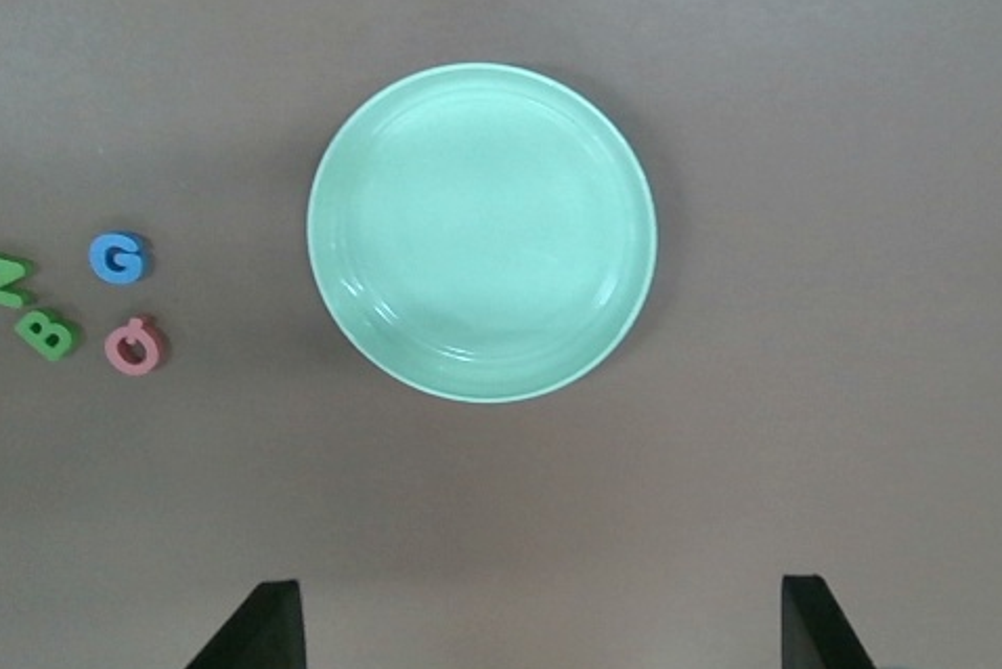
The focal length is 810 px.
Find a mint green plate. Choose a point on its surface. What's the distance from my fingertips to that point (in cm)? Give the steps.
Where the fingertips would meet: pixel (542, 592), depth ≈ 16.4 cm
Mint green plate: pixel (481, 221), depth ≈ 48.3 cm
Forward = object depth - fingertip depth = 48.3 - 16.4 = 31.9 cm
Right of the fingertips ≈ -5.7 cm
Down from the fingertips ≈ -10.5 cm
Distance = √(forward² + right² + down²) = √(31.9² + (-5.7)² + (-10.5)²) = 34.1 cm
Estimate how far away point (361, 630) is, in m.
0.569
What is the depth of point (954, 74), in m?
0.464
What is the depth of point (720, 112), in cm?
46.9
